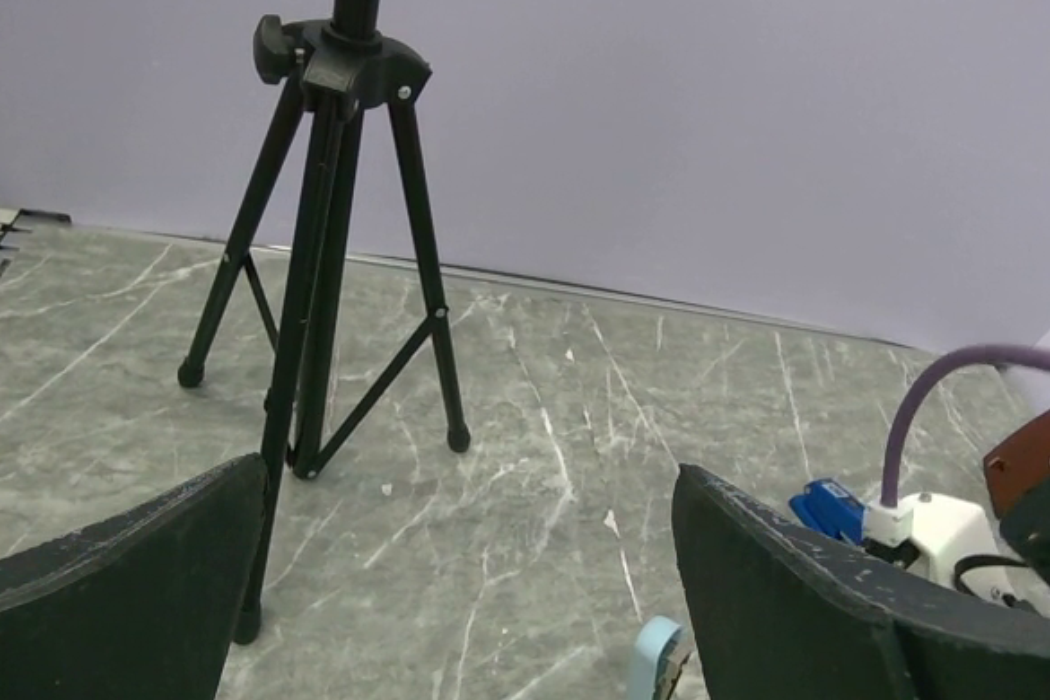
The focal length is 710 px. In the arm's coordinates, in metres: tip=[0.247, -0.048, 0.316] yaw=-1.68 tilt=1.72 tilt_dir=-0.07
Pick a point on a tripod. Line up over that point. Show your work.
Tripod: at (340, 69)
Where the gripper would land: below the image
Error right in the image ≈ -0.064 m
Error up in the image ≈ 0.206 m
Image right, in the arm's axes = (cos(yaw), sin(yaw)) = (cos(-1.68), sin(-1.68)) = (-0.109, -0.994)
Image up, in the arm's axes = (-sin(yaw), cos(yaw)) = (0.994, -0.109)
Move = error right * image right + error up * image up = -0.064 * (-0.109, -0.994) + 0.206 * (0.994, -0.109) = (0.212, 0.041) m
Target = tip + move = (0.247, -0.048) + (0.212, 0.041) = (0.459, -0.007) m
Length of the move = sqrt(0.212^2 + 0.041^2) = 0.216 m
Already lined up (within 0.02 m)? 0.216 >= 0.02, so no
